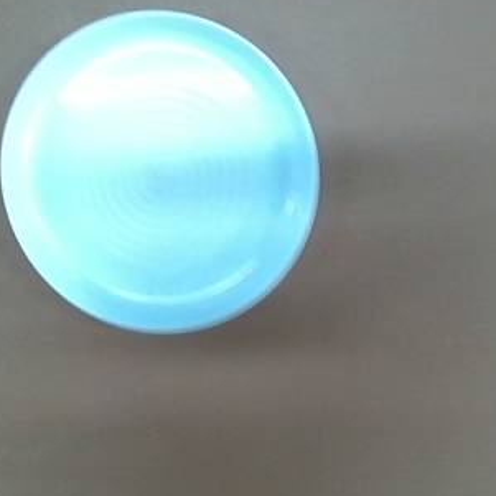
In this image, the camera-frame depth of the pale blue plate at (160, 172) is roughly 38.6 centimetres.
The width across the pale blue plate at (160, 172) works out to 18.7 centimetres.
